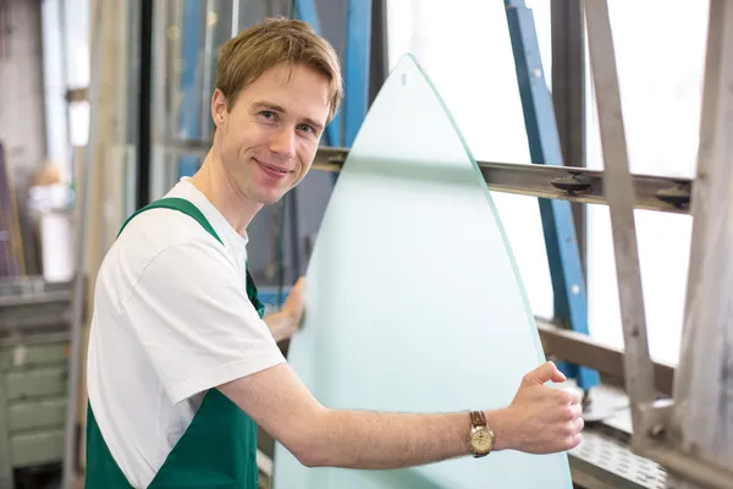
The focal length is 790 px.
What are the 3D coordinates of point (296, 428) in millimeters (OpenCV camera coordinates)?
(-79, 206, 881)

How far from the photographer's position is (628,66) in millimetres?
1570

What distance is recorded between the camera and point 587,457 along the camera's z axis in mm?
1303

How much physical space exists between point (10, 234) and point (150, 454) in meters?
3.81

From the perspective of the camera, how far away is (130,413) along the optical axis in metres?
1.04

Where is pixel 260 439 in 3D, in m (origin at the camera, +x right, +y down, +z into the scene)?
(-0.24, 0.45, 1.82)

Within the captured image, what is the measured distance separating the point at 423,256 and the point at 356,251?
21 cm

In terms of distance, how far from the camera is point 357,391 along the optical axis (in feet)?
4.35

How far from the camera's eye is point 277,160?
108 cm

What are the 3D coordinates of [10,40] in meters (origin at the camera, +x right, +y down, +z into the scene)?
(-2.14, -1.22, 4.74)

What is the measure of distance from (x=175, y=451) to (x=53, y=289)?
277 centimetres

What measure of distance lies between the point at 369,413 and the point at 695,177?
0.43 meters

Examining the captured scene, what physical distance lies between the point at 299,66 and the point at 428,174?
0.83ft

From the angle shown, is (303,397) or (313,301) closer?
(303,397)

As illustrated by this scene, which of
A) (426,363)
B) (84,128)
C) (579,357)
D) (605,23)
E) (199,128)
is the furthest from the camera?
(84,128)

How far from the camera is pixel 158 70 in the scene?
2729 millimetres

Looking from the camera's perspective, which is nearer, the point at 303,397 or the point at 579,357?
the point at 303,397

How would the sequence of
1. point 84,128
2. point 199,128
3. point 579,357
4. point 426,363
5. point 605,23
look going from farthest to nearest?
point 84,128, point 199,128, point 579,357, point 426,363, point 605,23

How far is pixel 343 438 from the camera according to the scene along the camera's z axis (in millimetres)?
887

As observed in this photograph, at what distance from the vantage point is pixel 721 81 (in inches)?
28.7

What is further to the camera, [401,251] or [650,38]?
[650,38]

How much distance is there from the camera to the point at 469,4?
4.36 ft

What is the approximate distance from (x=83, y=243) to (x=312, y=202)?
4.87 feet
